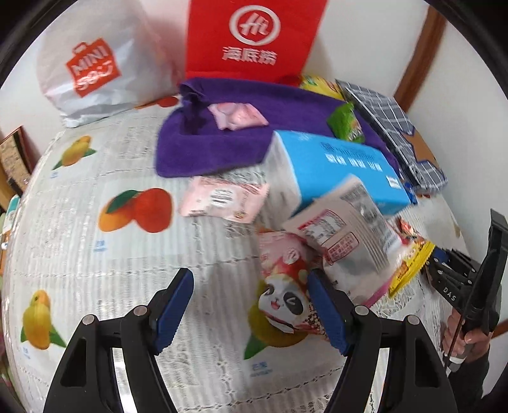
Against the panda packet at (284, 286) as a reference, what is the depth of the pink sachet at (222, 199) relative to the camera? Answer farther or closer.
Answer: Farther.
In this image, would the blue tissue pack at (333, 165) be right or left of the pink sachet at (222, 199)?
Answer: Right.
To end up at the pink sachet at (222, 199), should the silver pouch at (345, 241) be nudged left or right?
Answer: Left.
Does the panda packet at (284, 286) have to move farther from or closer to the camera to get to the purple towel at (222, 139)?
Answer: Farther.
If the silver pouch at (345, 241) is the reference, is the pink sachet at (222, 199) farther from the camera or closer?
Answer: Farther.
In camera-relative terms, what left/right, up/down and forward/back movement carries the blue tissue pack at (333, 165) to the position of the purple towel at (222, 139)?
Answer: 0.103 metres left; 0.033 metres up; 0.026 metres forward.
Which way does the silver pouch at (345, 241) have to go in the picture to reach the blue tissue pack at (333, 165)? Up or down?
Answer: Up.
